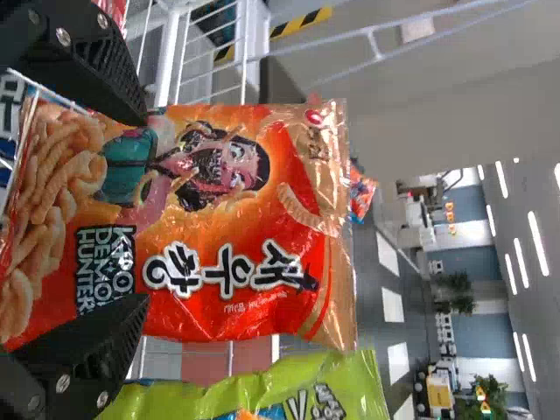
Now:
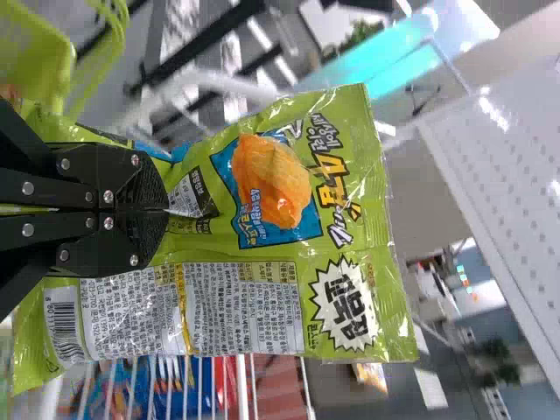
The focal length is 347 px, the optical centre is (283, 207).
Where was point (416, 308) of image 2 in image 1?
[397, 234]
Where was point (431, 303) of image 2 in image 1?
[412, 232]
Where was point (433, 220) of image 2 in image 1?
[447, 135]
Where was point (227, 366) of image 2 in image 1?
hidden
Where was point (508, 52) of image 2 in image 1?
out of view
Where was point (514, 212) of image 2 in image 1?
out of view
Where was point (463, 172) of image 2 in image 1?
out of view
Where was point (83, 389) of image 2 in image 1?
out of view
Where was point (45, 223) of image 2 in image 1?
on the gripper
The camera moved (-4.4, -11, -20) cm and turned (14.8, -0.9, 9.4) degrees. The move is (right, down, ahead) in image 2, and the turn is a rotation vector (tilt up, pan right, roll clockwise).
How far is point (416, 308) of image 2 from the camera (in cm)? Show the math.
Match in image 1: (397, 234)
Lens distortion: small
With the camera's turn undone = (397, 234) rotated by (-14.8, 0.9, -9.4) degrees = (419, 307)
Disparity in x = 419 - 416 = 3 px, too small to triangulate
Estimated depth ≈ 658.0 cm
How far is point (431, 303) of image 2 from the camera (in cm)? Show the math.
Match in image 1: (412, 232)
Lens distortion: small
With the camera's turn undone = (412, 232) rotated by (-14.8, 0.9, -9.4) degrees = (434, 302)
Disparity in x = 434 - 431 = 3 px, too small to triangulate
Estimated depth ≈ 689.8 cm
